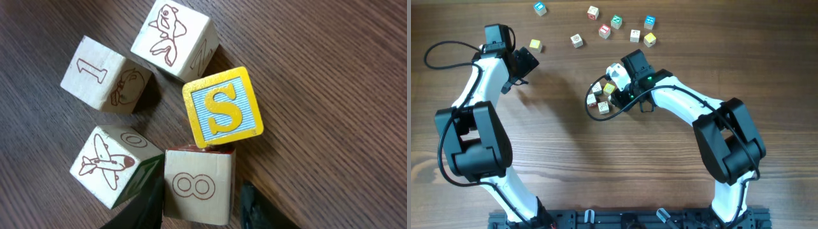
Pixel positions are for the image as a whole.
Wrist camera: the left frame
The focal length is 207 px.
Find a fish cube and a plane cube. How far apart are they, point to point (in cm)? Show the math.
Fish cube: pixel (172, 37), depth ≈ 9.5 cm
Plane cube: pixel (111, 164), depth ≈ 9.9 cm
Gap in the image plane ≈ 6.7 cm
Depth gap = 9.9 − 9.5 = 0.4 cm
Total distance = √(gap in the image plane² + depth gap²) = √(6.7² + 0.4²) = 6.7 cm
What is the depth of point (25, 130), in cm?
15.0
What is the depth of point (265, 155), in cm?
11.3
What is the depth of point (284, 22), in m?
0.11
